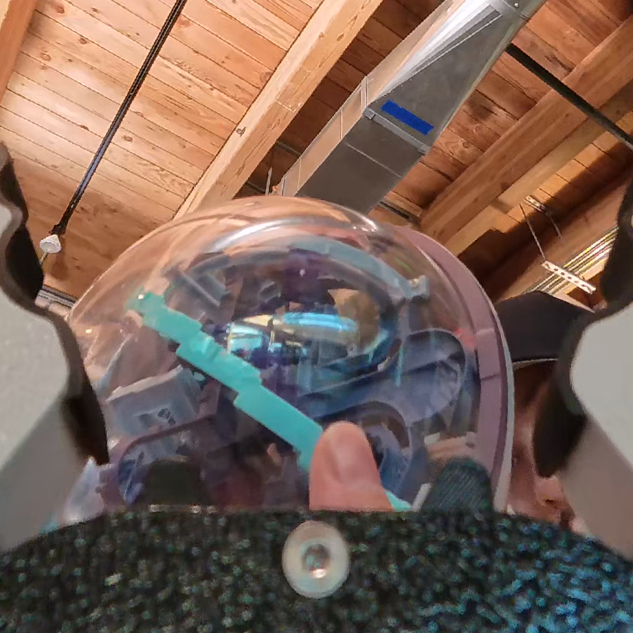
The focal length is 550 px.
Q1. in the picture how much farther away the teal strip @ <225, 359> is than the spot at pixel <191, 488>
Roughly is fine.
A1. Roughly 74 mm

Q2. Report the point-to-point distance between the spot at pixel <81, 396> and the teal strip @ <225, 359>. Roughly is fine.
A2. Roughly 66 mm

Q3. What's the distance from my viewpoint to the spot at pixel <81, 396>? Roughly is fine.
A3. Roughly 75 mm

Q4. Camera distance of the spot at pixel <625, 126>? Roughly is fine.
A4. Roughly 2824 mm

